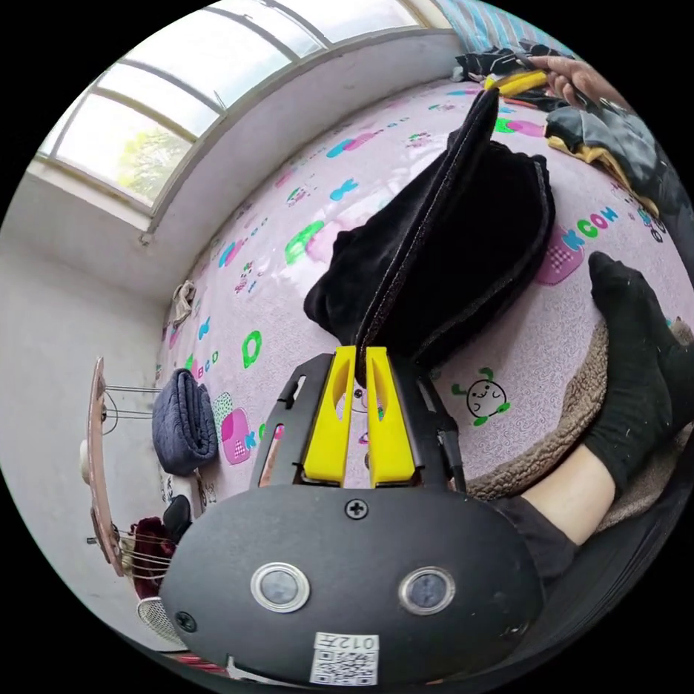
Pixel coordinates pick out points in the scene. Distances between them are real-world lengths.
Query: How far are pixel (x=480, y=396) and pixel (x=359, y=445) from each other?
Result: 20.7 centimeters
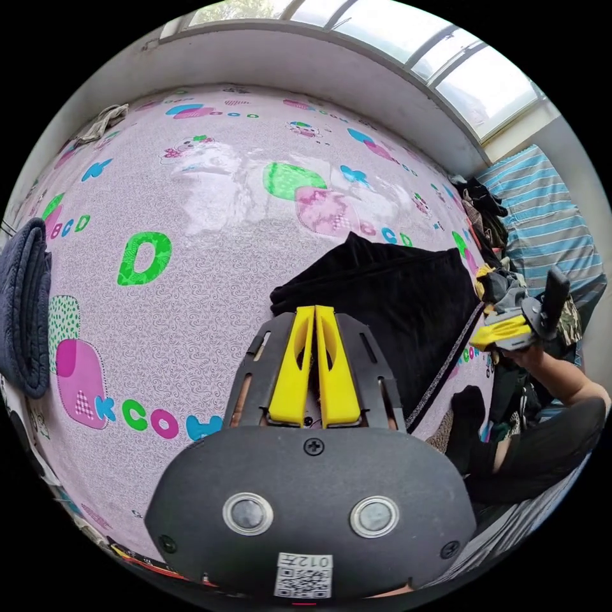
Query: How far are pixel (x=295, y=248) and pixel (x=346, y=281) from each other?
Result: 10.9 centimeters
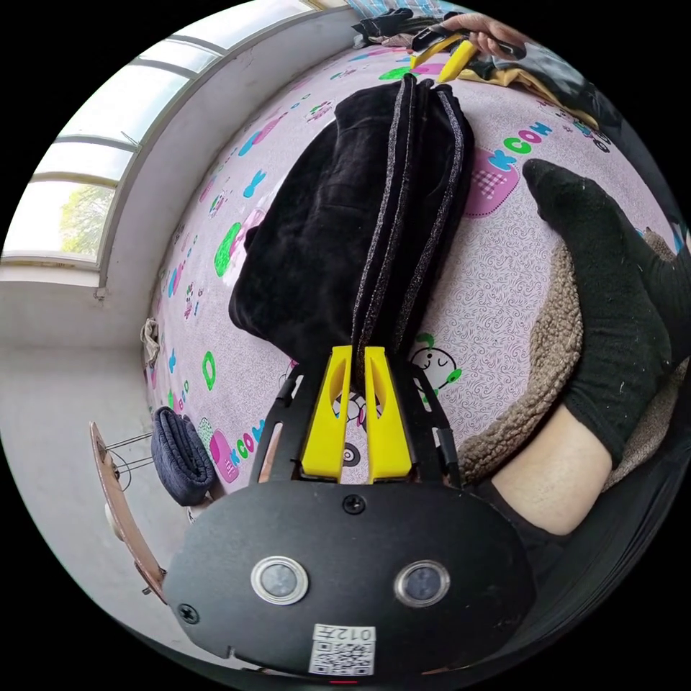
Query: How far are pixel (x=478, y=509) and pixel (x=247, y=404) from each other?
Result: 38.8 centimeters
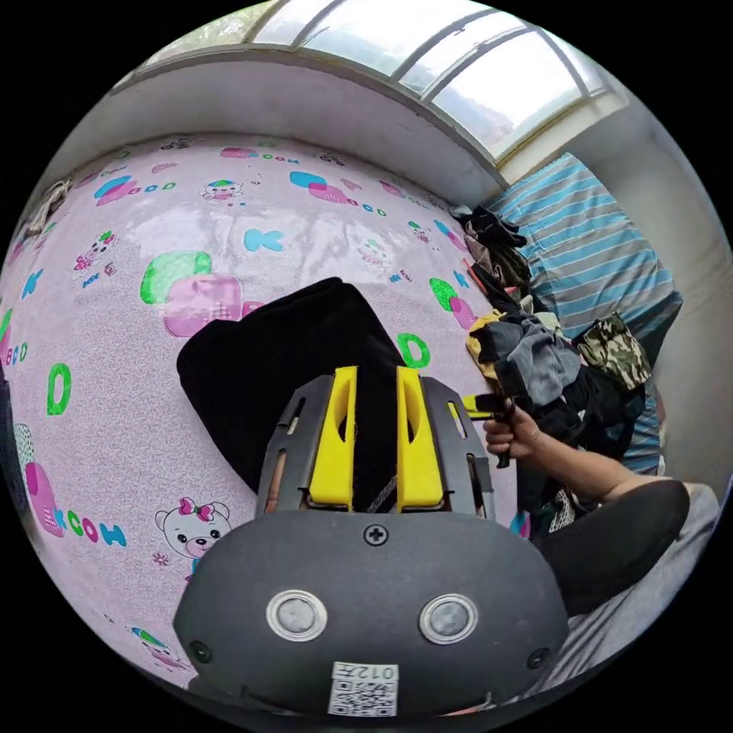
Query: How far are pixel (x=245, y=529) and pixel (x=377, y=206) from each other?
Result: 107.2 centimeters
